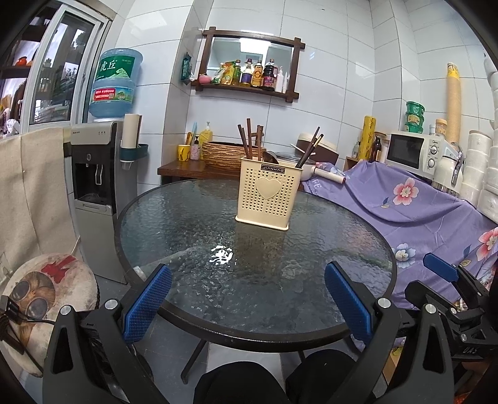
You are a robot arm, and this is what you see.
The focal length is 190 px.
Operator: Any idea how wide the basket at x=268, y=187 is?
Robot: approx. 12.9 cm
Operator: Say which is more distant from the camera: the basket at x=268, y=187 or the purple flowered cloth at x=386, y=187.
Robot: the purple flowered cloth
